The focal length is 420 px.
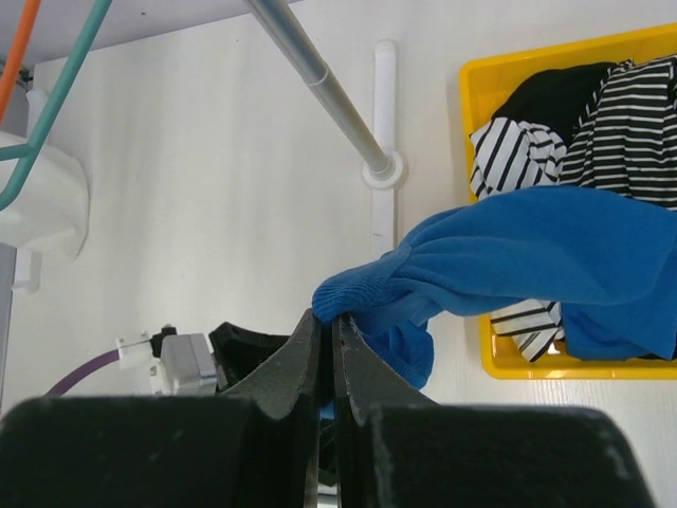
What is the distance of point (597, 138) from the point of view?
41.8cm

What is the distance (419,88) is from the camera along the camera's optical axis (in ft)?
1.880

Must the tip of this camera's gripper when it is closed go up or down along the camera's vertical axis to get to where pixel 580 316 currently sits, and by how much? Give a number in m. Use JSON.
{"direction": "down", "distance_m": 0.043}

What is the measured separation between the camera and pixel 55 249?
667 millimetres

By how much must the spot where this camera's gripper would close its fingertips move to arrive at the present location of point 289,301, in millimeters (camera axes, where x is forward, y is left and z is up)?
(433, 65, -41)

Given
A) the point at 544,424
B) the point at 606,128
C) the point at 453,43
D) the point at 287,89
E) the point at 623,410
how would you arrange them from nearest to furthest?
the point at 544,424 → the point at 606,128 → the point at 623,410 → the point at 453,43 → the point at 287,89

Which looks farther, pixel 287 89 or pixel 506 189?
pixel 287 89

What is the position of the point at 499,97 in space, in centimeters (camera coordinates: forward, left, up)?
(52.8, -20.7, 20.5)

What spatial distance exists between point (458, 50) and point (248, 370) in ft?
1.654

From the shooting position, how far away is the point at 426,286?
0.159 m

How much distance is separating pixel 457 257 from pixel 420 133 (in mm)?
432

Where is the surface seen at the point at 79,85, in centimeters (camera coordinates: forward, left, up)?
(75.2, 47.4, 31.6)

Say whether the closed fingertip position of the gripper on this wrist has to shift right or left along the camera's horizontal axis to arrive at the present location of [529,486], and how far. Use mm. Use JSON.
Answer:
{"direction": "right", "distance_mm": 18}

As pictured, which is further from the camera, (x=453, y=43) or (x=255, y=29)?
(x=255, y=29)

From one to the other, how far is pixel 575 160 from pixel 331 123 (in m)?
0.324

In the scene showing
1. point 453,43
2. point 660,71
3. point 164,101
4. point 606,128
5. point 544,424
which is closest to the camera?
point 544,424

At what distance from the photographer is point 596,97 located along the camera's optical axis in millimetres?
445

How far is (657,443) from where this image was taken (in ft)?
1.459

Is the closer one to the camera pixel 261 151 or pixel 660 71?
pixel 660 71

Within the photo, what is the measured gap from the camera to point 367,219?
1.862ft

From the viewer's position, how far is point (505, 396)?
49.1cm

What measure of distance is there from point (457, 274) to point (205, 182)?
557 millimetres

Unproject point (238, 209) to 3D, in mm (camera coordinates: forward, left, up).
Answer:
(625, 150, 73)

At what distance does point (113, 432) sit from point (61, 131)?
0.899 m

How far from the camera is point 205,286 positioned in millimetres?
622

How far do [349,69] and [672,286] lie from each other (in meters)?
0.480

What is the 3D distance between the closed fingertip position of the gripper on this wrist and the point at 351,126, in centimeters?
29.7
